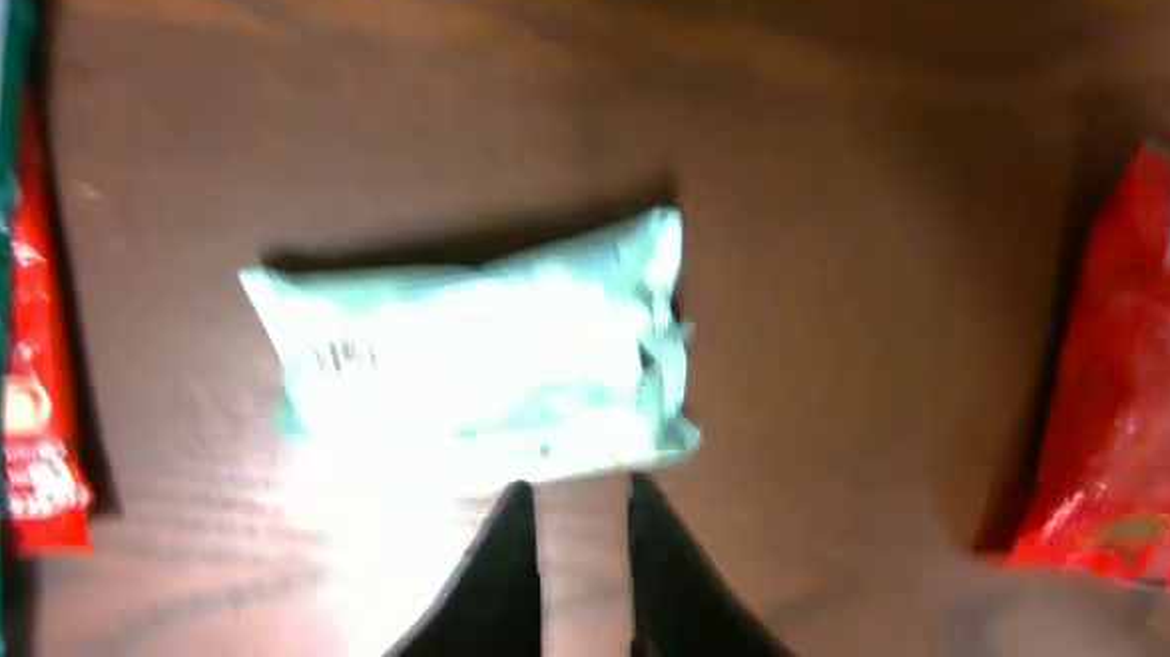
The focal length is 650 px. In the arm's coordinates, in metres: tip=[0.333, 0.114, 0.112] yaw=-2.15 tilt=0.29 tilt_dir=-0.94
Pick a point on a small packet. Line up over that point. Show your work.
Small packet: at (46, 488)
Going straight down, the gripper lands at: (530, 355)
Error right in the picture ≈ -0.150 m
Error up in the picture ≈ -0.042 m
Picture right, in the arm's axes = (cos(yaw), sin(yaw)) = (cos(-2.15), sin(-2.15)) = (-0.547, -0.837)
Picture up, in the arm's axes = (-sin(yaw), cos(yaw)) = (0.837, -0.547)
Move = error right * picture right + error up * picture up = -0.150 * (-0.547, -0.837) + (-0.042) * (0.837, -0.547) = (0.047, 0.149) m
New position = tip + move = (0.333, 0.114) + (0.047, 0.149) = (0.380, 0.263) m
Distance to move = sqrt(0.047^2 + 0.149^2) = 0.156 m
Lined up already (within 0.02 m)? 0.156 >= 0.02, so no
